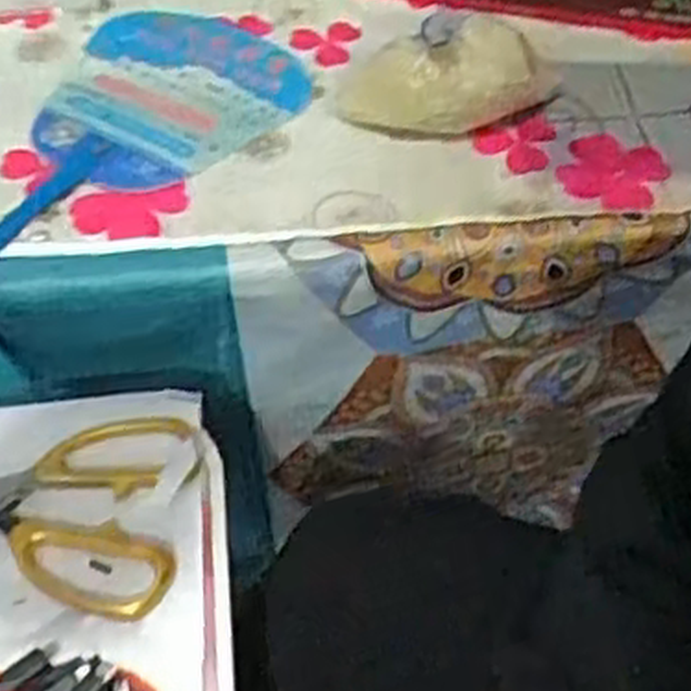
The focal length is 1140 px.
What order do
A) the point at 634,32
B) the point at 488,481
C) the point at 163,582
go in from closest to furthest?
the point at 163,582 → the point at 634,32 → the point at 488,481

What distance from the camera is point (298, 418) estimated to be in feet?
2.405

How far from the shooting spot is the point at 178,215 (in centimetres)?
65.2

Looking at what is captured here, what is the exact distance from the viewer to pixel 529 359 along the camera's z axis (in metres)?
0.716

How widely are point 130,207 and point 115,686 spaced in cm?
29.5

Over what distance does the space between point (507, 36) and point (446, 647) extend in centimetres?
34.8

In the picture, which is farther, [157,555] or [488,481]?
[488,481]

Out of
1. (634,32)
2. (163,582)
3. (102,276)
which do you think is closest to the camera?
(163,582)

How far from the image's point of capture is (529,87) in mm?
674

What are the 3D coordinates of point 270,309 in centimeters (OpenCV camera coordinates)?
(-4.2, -2.0, 64.8)

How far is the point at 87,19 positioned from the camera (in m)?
0.773

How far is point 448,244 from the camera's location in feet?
2.081

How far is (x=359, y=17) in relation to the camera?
775 millimetres

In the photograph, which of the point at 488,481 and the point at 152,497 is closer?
the point at 152,497

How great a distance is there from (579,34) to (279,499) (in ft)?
1.234

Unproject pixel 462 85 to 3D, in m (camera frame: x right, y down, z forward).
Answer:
(0.068, -0.151, 0.658)

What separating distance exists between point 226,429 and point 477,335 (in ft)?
0.554

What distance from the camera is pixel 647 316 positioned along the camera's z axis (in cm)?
69.6

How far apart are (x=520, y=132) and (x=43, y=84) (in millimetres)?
301

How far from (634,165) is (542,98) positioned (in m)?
0.075

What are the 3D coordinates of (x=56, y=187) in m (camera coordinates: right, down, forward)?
(-0.168, -0.092, 0.668)

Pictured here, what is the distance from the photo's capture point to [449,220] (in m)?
0.645

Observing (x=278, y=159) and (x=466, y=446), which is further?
(x=466, y=446)
